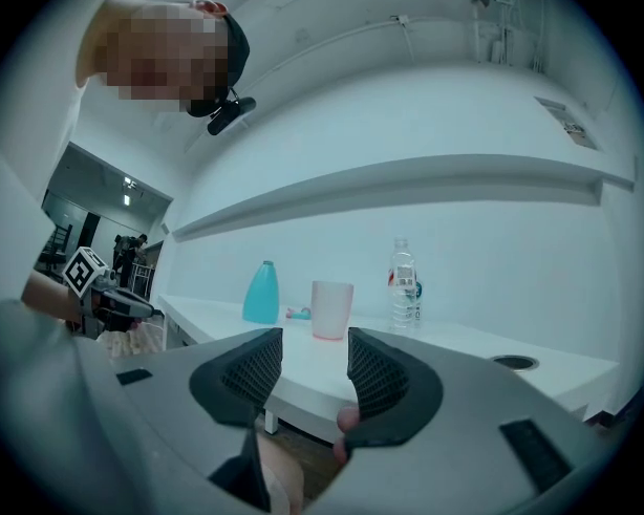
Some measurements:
- Length of the straight line joining the spot at [393, 374] and the pink cup at [330, 308]?
- approximately 0.199 m
- Length of the straight line joining the teal container at [260, 293] and the spot at [214, 145]?
- approximately 3.550 m
- Length of the straight line joining the spot at [321, 239] and the spot at [348, 151]?
- approximately 0.544 m
